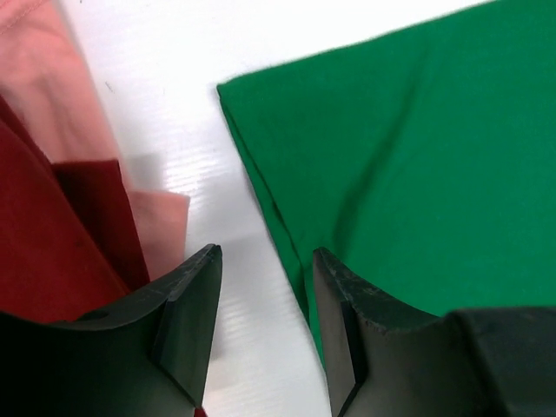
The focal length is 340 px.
**Measuring x from the photo's centre, increasing to the right, is the green cloth at [398, 151]'s horizontal error positive or negative?**
Positive.

**Suppose the left side of the image were blacked out. Would the part of the red cloth at [62, 239] be hidden?**
Yes.

**Where, left or right, would the red cloth at [62, 239] be in a left-right mirrored copy of the picture?**
Right.

